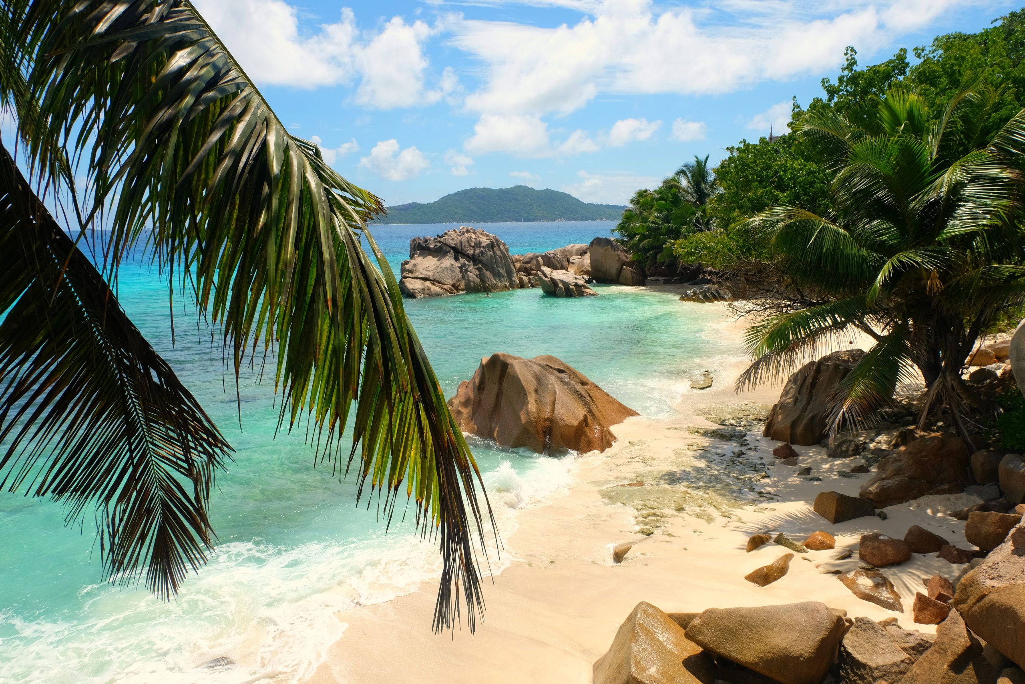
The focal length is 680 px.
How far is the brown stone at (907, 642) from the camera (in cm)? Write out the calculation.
Edge pixels: (888, 618), (924, 652)
Real size ≈ 33.4 cm
Size in the image = √((924 − 888)² + (652 − 618)²) = 50 px
Depth = focal length × real size / size in the image = 680 × 33.4 / 50 = 454.2 cm
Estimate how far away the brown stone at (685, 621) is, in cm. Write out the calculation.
Edge pixels: (666, 613), (700, 613)
Real size ≈ 26.9 cm
Size in the image = 700 − 666 = 34 px
Depth = focal length × real size / size in the image = 680 × 26.9 / 34 = 538.0 cm
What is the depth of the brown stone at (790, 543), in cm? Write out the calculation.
Edge pixels: (779, 533), (806, 552)
Real size ≈ 36.9 cm
Size in the image = √((806 − 779)² + (552 − 533)²) = 33 px
Depth = focal length × real size / size in the image = 680 × 36.9 / 33 = 760.4 cm
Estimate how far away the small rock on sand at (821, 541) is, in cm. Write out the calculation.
Edge pixels: (803, 543), (835, 543)
Real size ≈ 34.1 cm
Size in the image = 835 − 803 = 32 px
Depth = focal length × real size / size in the image = 680 × 34.1 / 32 = 724.6 cm
